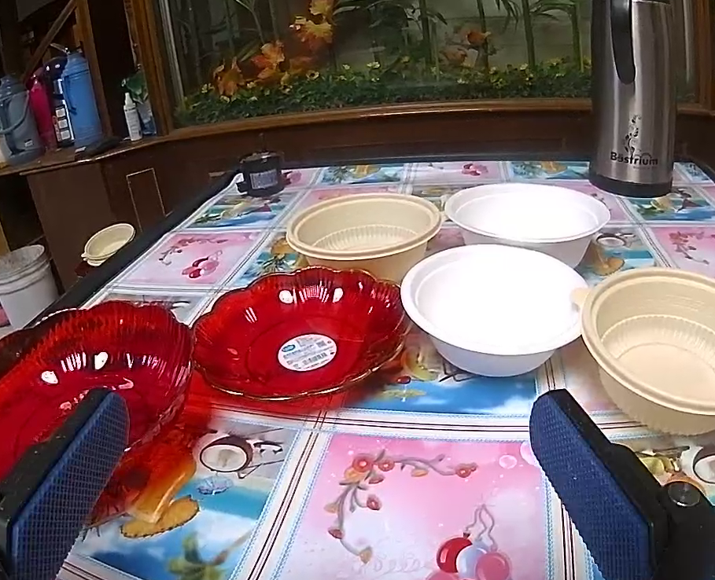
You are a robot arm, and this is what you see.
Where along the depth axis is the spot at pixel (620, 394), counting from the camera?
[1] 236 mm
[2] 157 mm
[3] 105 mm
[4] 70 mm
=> [1]
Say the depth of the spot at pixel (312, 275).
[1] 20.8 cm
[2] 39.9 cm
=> [2]
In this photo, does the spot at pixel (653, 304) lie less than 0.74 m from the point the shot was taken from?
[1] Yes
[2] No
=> [1]
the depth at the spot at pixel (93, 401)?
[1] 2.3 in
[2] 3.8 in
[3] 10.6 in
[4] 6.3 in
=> [2]
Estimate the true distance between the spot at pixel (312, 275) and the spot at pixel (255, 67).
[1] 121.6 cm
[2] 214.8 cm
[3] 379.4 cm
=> [1]
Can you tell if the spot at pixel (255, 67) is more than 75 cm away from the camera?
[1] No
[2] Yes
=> [2]
